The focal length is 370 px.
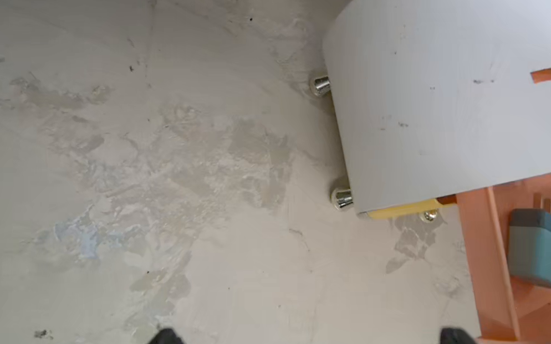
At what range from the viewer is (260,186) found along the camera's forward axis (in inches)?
15.22

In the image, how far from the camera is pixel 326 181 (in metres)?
0.416

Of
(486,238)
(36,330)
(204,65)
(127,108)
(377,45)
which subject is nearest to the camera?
(486,238)

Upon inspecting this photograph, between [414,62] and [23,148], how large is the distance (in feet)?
1.012

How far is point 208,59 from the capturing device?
38.8cm

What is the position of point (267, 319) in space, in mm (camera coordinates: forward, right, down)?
(368, -6, 128)

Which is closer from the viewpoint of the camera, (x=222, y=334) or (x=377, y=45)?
(x=377, y=45)

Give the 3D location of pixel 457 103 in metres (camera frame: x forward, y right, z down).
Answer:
(0.235, 0.122, -0.044)

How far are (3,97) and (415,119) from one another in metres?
0.321

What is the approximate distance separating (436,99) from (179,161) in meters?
0.234

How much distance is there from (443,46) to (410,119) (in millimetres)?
52

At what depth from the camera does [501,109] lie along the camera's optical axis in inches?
8.75

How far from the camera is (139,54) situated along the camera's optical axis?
0.362 metres

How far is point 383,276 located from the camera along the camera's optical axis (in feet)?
1.391

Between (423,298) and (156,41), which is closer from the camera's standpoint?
(156,41)

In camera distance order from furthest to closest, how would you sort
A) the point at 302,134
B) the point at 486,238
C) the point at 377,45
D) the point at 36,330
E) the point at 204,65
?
the point at 302,134 > the point at 204,65 > the point at 36,330 > the point at 377,45 > the point at 486,238

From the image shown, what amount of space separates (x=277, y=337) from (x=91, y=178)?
214mm

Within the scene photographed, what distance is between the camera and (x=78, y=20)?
1.137 ft

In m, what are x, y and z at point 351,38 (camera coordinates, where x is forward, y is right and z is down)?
(0.310, 0.066, -0.109)

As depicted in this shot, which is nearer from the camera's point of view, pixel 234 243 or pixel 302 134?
pixel 234 243

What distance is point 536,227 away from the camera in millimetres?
257

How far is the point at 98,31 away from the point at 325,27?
25.2 cm

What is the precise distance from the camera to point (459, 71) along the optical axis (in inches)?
9.20
